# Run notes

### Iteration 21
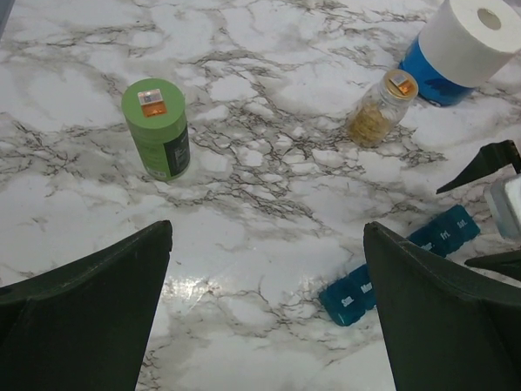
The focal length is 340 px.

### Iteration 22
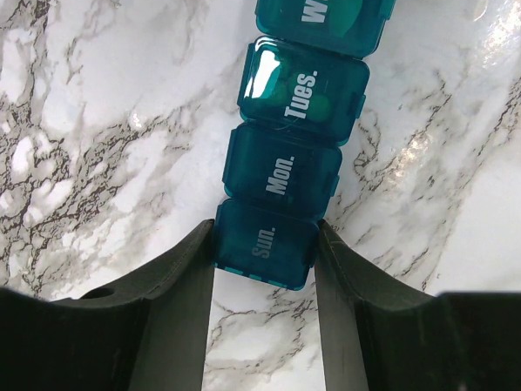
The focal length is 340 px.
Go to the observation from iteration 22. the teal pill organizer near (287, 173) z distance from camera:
12.0cm
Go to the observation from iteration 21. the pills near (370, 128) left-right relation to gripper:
right
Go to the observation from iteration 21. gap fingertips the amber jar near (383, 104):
26.3cm
